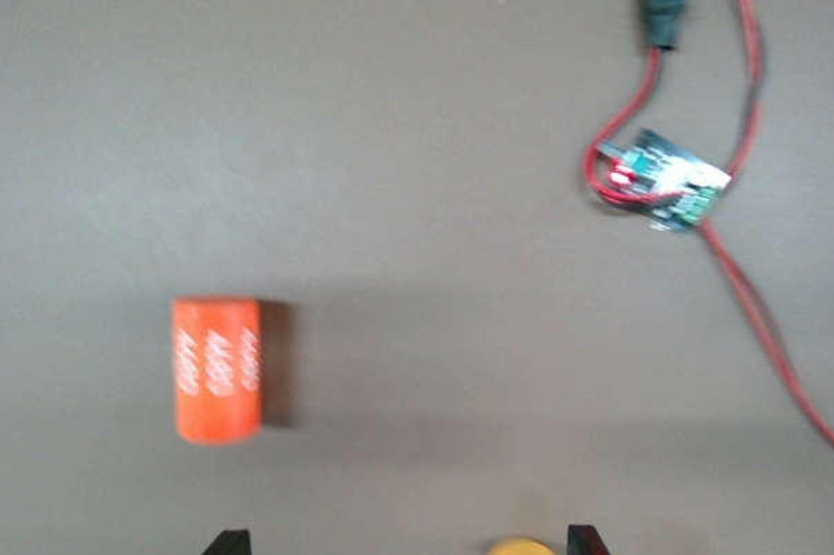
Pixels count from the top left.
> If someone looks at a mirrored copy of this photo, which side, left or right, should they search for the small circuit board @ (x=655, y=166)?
left
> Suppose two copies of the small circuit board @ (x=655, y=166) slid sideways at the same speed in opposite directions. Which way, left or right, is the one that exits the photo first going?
right
